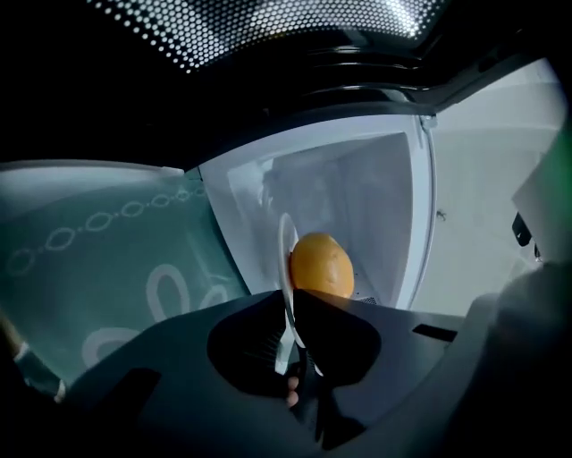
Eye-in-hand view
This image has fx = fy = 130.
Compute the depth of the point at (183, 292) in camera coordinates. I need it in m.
0.092 meters
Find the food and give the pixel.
(321, 266)
